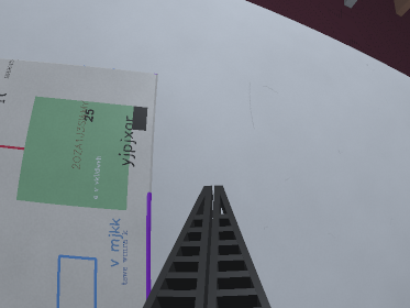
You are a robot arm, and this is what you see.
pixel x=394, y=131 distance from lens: 182 millimeters
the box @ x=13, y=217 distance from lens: 102 millimeters
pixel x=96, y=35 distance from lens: 157 millimeters
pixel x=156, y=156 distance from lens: 143 millimeters
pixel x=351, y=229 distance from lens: 152 millimeters
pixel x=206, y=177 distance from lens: 145 millimeters
